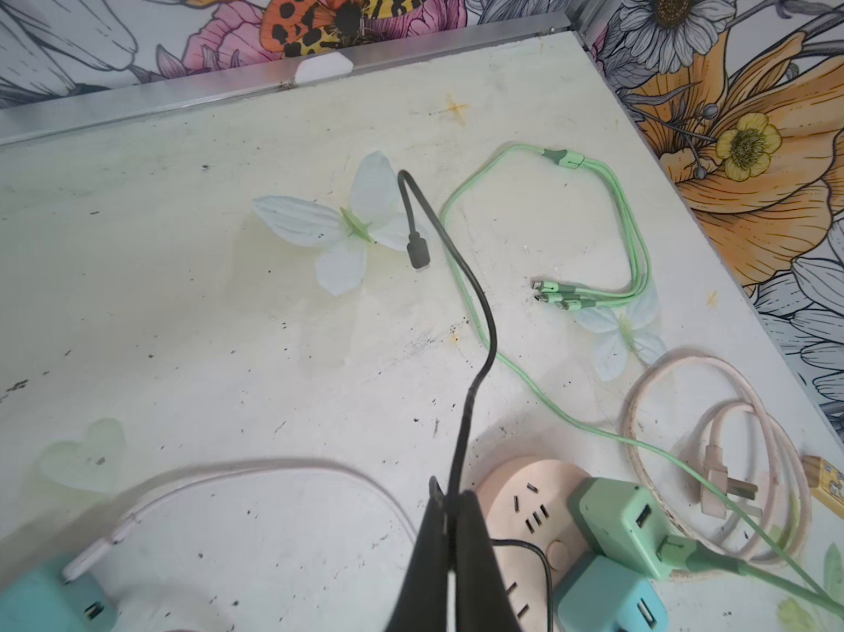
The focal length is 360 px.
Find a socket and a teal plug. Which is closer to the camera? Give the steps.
Socket: pixel (525, 492), depth ≈ 21.8 cm
Teal plug: pixel (611, 609), depth ≈ 17.2 cm
Comparison: 17.2 < 21.8
Closer to the camera: teal plug
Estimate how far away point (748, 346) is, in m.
0.364
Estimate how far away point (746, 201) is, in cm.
41.7
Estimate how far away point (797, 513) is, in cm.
32.6
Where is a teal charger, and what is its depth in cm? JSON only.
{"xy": [45, 611], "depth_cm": 14.6}
